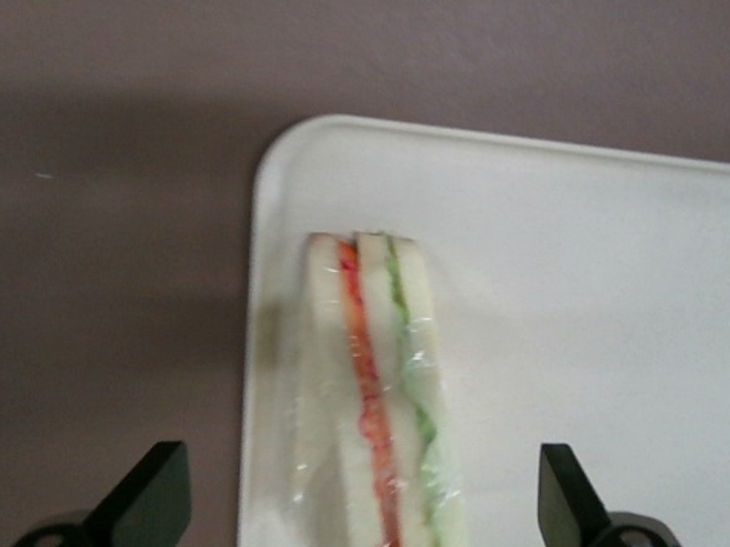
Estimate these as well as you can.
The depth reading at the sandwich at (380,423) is 23 centimetres.
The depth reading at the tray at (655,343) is 29 centimetres.
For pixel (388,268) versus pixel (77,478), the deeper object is pixel (77,478).
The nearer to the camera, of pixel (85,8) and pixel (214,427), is pixel (85,8).
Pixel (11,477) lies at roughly 29 centimetres from the camera.
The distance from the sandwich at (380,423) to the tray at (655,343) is 16 centimetres.
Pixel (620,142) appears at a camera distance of 26 centimetres.
